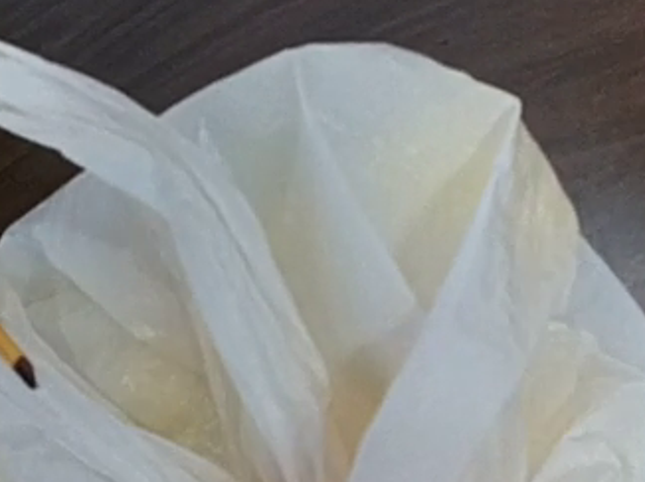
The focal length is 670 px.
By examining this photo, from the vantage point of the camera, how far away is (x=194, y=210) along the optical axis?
5.77 inches

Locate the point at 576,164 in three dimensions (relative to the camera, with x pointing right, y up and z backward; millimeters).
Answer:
(84, 27, -210)

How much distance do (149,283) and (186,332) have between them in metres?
0.017

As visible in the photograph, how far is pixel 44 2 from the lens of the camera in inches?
11.79

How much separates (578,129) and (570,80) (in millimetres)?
20

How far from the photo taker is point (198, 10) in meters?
0.270

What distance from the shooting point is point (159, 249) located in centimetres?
17.0

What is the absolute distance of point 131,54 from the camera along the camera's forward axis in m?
0.272

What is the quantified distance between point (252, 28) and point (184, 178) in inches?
5.16

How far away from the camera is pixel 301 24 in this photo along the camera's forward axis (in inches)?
9.99

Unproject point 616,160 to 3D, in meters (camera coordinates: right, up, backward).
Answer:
(0.097, 0.029, -0.207)

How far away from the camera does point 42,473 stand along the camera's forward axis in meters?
0.145

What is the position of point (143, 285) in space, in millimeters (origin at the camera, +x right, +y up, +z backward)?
(-47, -11, -172)

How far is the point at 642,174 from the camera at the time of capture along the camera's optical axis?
204 millimetres

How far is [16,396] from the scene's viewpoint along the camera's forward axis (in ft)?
0.493

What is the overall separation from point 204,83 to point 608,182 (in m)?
0.154
